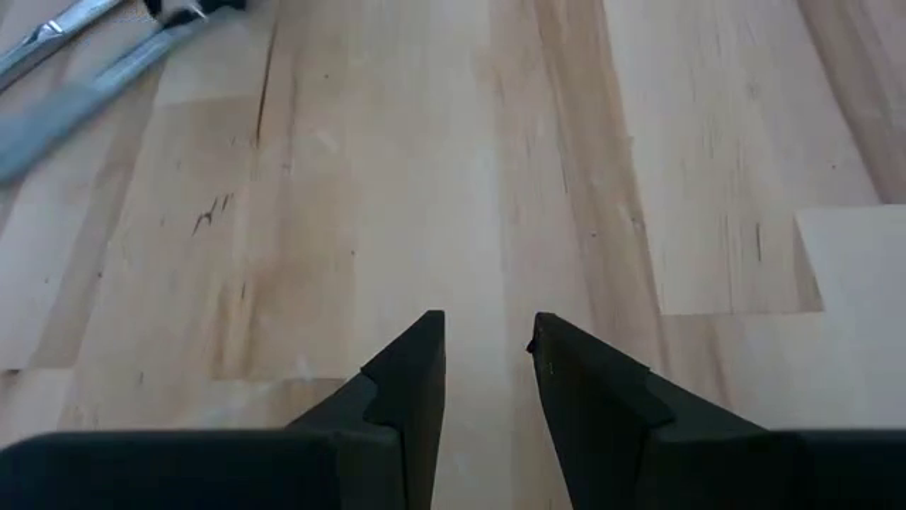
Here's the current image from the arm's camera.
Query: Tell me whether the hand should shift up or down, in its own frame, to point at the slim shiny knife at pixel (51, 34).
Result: Move the gripper up.
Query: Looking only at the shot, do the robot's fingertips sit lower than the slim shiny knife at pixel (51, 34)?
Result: Yes.
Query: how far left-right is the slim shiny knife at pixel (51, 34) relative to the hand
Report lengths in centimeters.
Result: It comes to 18.5 cm left.
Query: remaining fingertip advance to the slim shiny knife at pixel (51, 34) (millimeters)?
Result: 123 mm in the pointing direction.
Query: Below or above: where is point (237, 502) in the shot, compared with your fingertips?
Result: Point (237, 502) appears below the fingertips in the shot.
